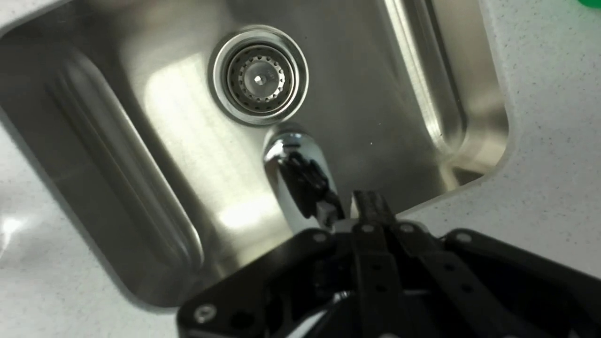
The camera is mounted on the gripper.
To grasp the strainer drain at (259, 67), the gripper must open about 11.7 cm.
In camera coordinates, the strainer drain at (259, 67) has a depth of 43.3 cm.
